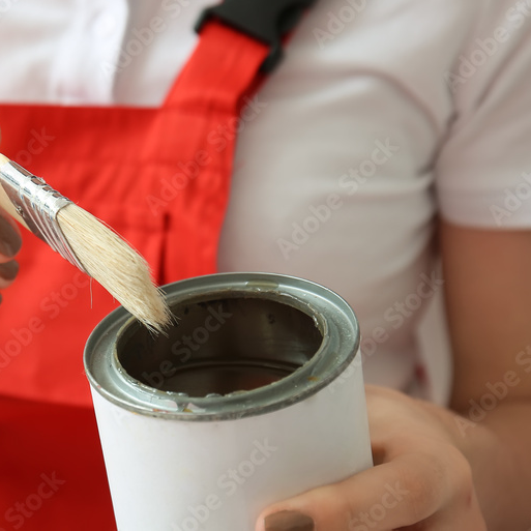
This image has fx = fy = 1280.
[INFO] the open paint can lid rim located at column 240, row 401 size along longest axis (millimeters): 90
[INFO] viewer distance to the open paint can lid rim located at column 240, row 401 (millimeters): 396
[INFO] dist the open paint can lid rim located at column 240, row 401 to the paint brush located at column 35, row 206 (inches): 4.1
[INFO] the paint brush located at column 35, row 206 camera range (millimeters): 452
